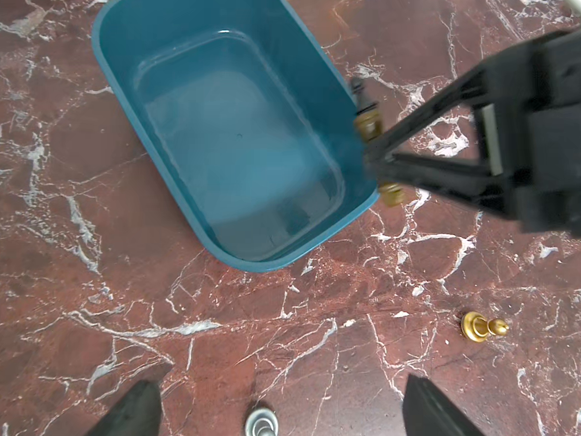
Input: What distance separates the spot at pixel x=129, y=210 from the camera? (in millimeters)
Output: In this image, the depth of the spot at pixel x=129, y=210 is roughly 278mm.
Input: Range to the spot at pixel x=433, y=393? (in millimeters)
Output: The spot at pixel x=433, y=393 has a depth from the camera of 86mm.
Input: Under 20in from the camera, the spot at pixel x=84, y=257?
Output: yes
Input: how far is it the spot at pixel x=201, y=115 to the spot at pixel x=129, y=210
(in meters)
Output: The distance from the spot at pixel x=201, y=115 to the spot at pixel x=129, y=210 is 0.105m.
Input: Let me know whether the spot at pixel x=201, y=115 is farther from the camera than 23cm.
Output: yes
